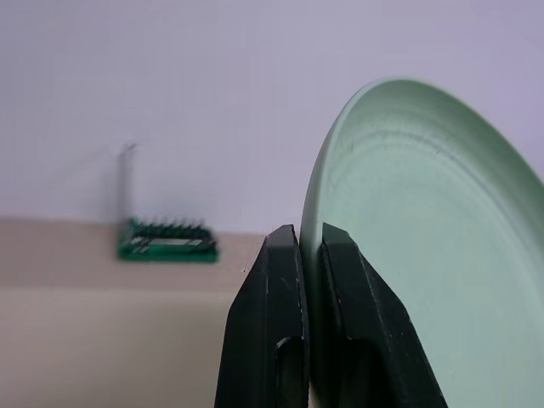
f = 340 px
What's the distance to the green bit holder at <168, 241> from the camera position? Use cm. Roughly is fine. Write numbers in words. Fifty-five centimetres
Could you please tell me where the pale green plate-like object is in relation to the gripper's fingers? Between the gripper's fingers
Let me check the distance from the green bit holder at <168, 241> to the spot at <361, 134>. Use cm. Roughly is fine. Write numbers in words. Forty-seven centimetres
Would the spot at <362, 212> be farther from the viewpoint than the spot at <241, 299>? Yes
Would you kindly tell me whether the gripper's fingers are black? Yes, the gripper's fingers are black.
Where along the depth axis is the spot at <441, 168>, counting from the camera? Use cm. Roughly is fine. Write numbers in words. Eighteen centimetres
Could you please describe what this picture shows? A black gripper holds a pale green, plate-like object by its edge, while a blurry green item with a row of small upright pieces sits in the background near a plain, pale wall.
